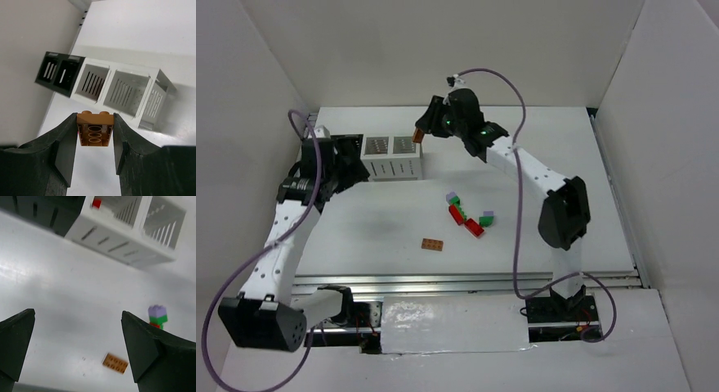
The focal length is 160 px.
Distance from the claw tips to the black container seen at (34, 208) is estimated at 20.1 cm.
With the gripper as reference, the white containers seen at (128, 235) sit to the right.
Distance from the fingertips to the red lego seen at (96, 203): 27.3 cm.
